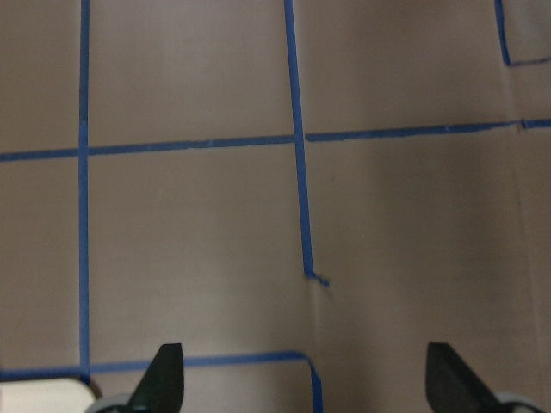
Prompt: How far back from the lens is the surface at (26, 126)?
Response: 448 millimeters

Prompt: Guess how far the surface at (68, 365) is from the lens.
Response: 416 millimeters

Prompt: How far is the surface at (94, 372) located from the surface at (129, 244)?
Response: 136 millimeters

